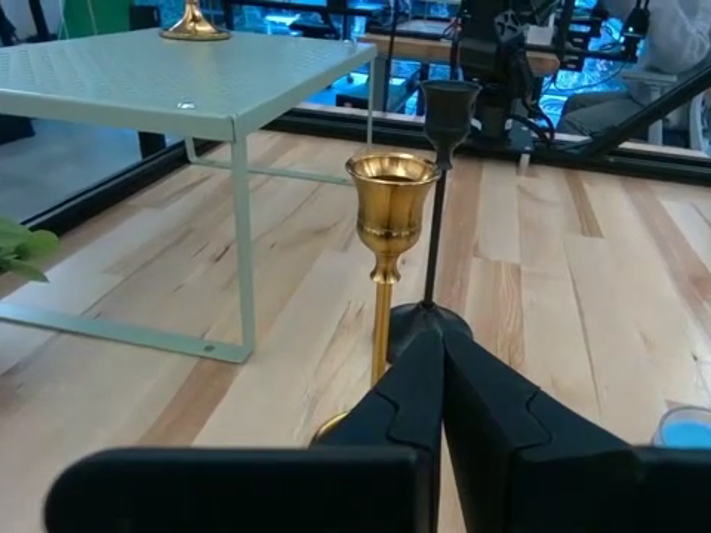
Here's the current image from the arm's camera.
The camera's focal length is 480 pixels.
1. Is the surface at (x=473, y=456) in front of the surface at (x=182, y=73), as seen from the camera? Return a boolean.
true
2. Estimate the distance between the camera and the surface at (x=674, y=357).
32.4 centimeters
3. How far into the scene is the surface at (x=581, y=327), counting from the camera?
35.3 centimeters
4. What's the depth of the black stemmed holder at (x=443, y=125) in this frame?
25.5 centimeters
